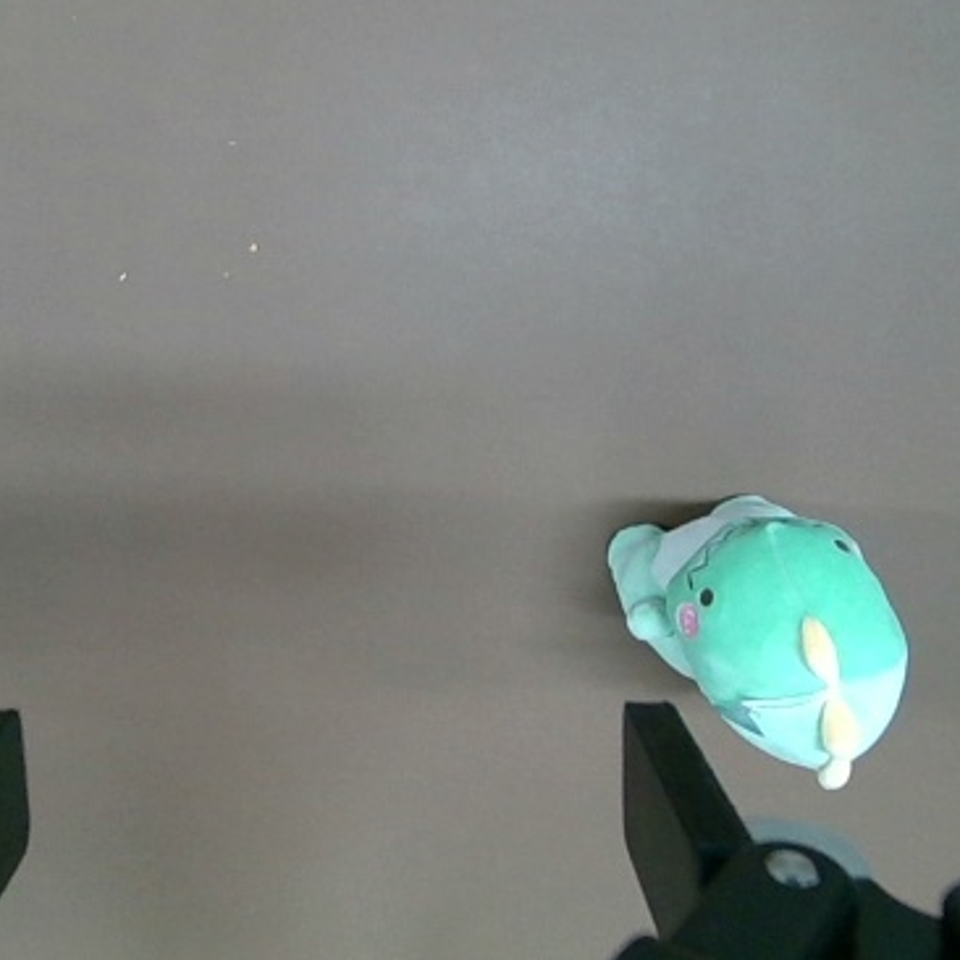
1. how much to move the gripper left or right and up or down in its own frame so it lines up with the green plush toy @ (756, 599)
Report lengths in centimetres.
17.6 centimetres right, 8.2 centimetres down
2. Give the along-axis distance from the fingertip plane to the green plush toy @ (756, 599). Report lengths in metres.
0.279 metres
